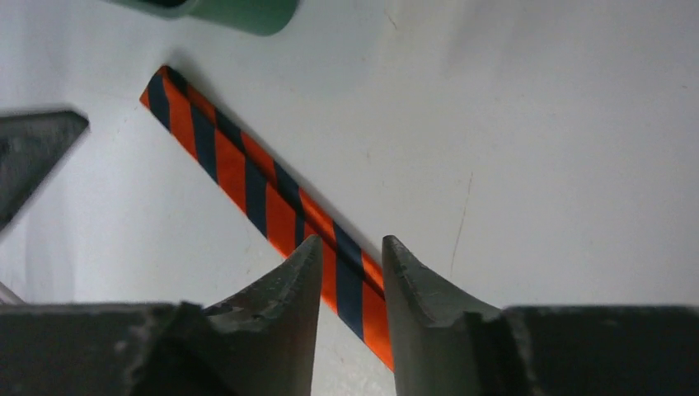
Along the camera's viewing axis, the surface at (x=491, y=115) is 196 millimetres out.
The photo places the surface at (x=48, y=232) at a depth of 405 millimetres.
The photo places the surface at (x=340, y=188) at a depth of 242 millimetres.
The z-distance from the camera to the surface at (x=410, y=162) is 219 millimetres.
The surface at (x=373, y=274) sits 238 millimetres from the camera.
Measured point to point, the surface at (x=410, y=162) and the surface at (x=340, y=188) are 52 millimetres apart.
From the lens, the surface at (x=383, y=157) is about 226 millimetres away.
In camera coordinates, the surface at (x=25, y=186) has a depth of 196 millimetres.
